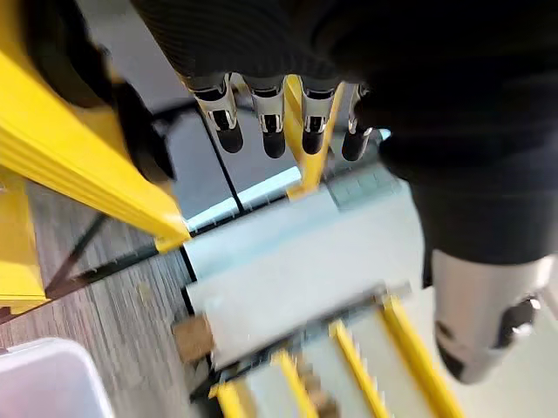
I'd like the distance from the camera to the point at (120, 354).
114.1 cm
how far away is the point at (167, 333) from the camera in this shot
154.1 cm
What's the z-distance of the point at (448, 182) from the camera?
6.0 cm
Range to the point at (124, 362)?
114.2 cm
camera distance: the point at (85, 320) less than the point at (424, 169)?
No
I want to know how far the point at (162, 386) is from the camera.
133.4 cm
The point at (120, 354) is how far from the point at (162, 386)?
32.4 cm
